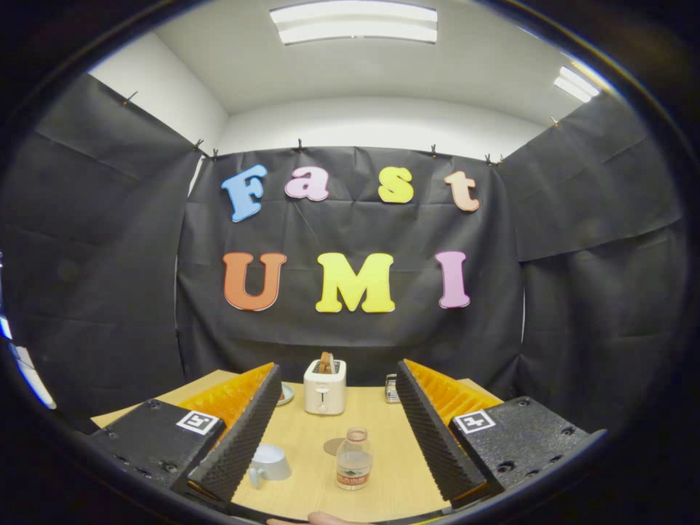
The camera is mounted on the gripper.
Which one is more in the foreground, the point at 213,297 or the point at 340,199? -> the point at 213,297
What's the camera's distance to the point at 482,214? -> ~1.16 metres
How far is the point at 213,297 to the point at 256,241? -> ~0.38 metres
